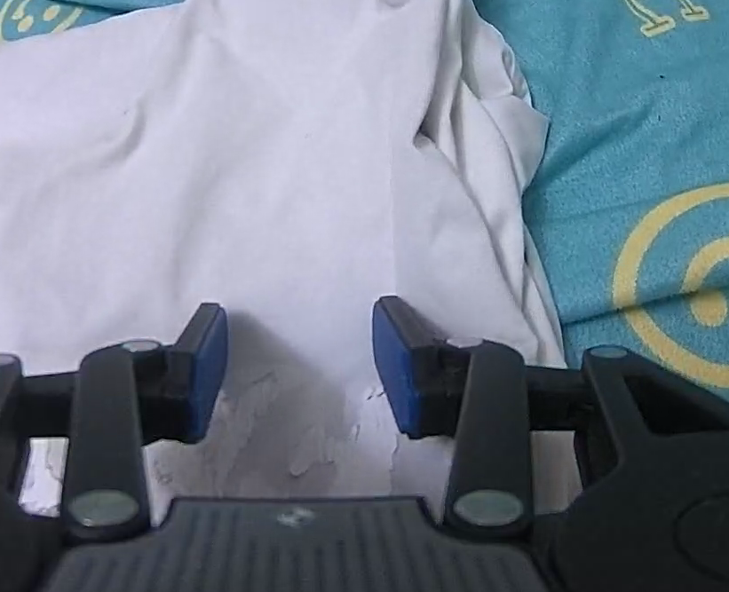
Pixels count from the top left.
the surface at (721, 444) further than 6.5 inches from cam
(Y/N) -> N
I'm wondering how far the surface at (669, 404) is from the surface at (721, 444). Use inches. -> About 0.7 inches apart.
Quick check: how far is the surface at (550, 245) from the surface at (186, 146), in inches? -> 4.6 inches or so.
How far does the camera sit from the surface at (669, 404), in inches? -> Somewhere near 3.4 inches.
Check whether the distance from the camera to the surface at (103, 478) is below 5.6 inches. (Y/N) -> Y
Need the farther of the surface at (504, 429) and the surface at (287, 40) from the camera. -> That's the surface at (287, 40).
